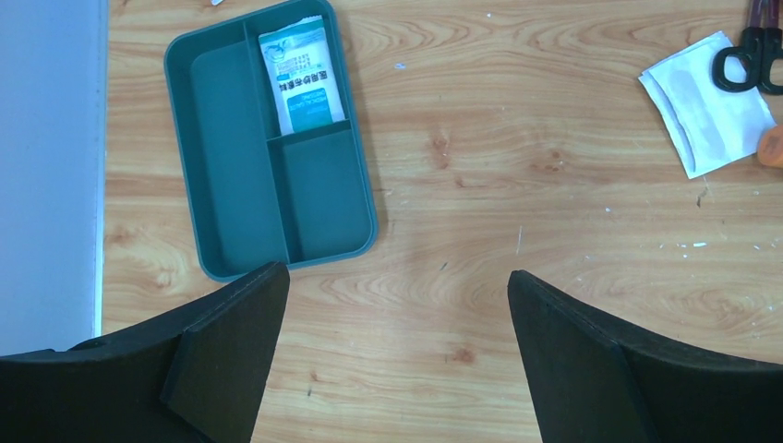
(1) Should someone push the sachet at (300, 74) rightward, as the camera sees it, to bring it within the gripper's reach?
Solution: yes
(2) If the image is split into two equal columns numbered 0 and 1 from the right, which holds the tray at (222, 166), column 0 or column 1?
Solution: column 1
